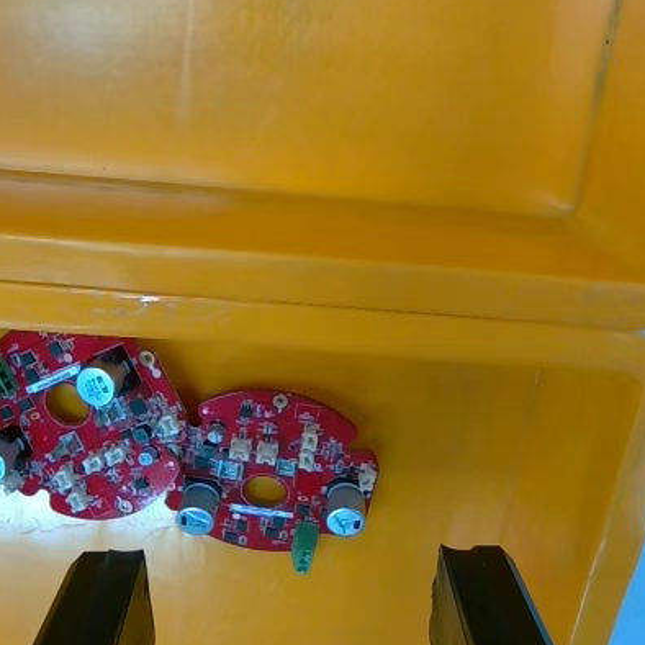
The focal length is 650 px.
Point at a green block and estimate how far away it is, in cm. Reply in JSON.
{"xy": [305, 537], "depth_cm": 28.3}
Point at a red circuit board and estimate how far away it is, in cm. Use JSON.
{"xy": [279, 436], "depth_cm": 26.5}
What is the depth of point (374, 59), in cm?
23.4
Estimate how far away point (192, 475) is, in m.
0.275
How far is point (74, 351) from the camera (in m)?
0.248
